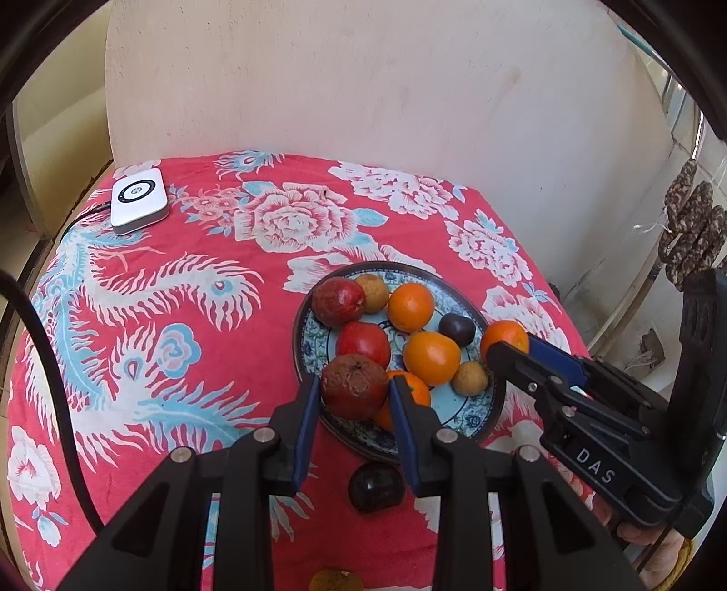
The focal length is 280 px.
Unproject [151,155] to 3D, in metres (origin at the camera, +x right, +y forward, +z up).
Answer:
(-0.247, 0.239, 0.193)

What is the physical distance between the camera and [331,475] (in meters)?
0.13

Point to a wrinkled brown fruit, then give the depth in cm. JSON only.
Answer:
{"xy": [355, 387], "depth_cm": 10.8}

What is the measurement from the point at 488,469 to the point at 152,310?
198 millimetres

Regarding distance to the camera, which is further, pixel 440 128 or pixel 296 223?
pixel 440 128

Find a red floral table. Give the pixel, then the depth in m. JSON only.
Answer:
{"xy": [136, 364], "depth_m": 0.128}

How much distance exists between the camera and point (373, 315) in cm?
19.1

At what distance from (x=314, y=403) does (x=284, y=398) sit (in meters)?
0.05

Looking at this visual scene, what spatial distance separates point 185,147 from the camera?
0.25 meters

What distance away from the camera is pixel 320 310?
0.16 meters

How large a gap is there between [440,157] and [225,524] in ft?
1.44

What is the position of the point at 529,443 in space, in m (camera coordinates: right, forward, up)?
(0.135, 0.161, -0.100)

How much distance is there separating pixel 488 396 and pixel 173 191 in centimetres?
33.5

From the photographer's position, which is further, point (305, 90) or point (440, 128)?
point (440, 128)

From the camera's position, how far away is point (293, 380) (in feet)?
0.51

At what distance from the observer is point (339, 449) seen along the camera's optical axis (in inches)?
5.36

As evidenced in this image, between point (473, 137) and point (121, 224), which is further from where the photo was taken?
point (473, 137)

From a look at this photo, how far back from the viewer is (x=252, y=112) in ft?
0.81

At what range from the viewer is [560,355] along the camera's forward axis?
14.2 centimetres
